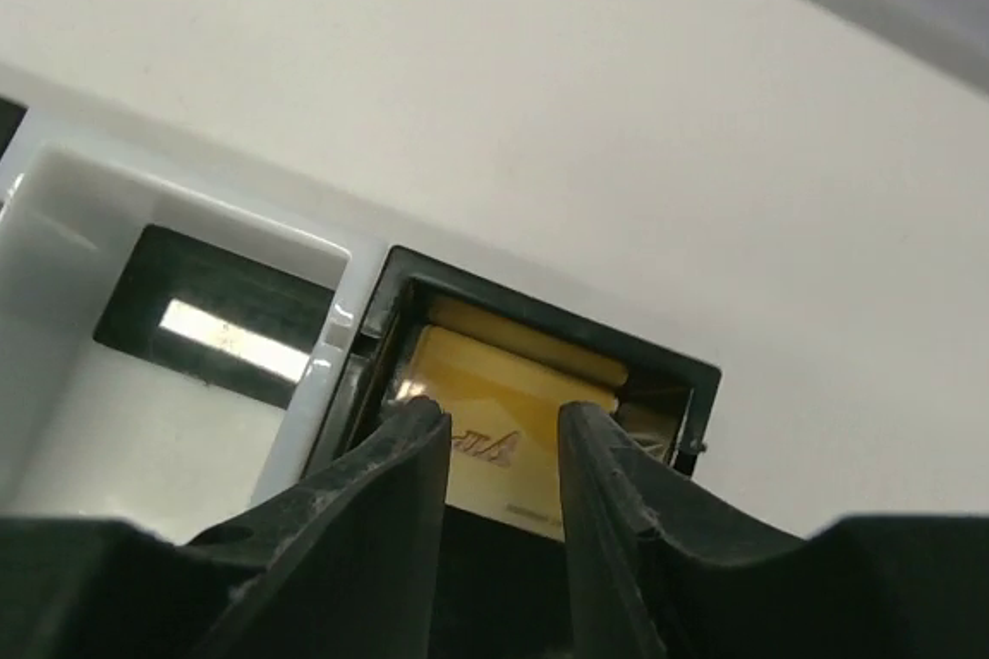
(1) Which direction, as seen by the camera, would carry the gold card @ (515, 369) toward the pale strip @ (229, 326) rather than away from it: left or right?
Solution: left
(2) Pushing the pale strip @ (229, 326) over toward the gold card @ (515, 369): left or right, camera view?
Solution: right
